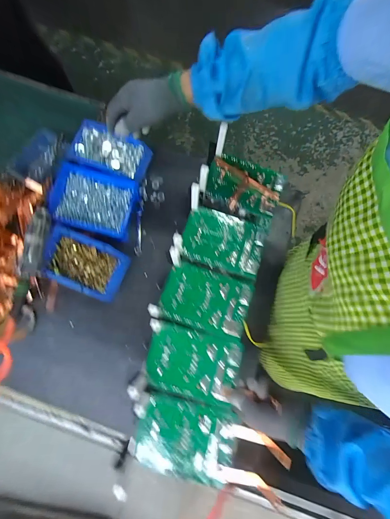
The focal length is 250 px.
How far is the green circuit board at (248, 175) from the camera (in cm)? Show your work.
Endpoints: (208, 174), (278, 198)
True size ≈ 15.9 cm
Size in the image = sqrt((278 - 208)^2 + (198 - 174)^2) = 74 px
Depth = focal length * true size / size in the image = 250 * 15.9 / 74 = 53.7 cm
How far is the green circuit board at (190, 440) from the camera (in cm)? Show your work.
Endpoints: (136, 426), (233, 451)
True size ≈ 17.1 cm
Size in the image = sqrt((233 - 136)^2 + (451 - 426)^2) = 100 px
Depth = focal length * true size / size in the image = 250 * 17.1 / 100 = 42.8 cm
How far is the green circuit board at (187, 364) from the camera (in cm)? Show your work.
Endpoints: (147, 352), (237, 375)
True size ≈ 16.9 cm
Size in the image = sqrt((237 - 147)^2 + (375 - 352)^2) = 93 px
Depth = focal length * true size / size in the image = 250 * 16.9 / 93 = 45.4 cm
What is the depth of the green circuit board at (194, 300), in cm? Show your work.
Endpoints: (148, 307), (241, 333)
True size ≈ 18.8 cm
Size in the image = sqrt((241 - 148)^2 + (333 - 307)^2) = 97 px
Depth = focal length * true size / size in the image = 250 * 18.8 / 97 = 48.5 cm
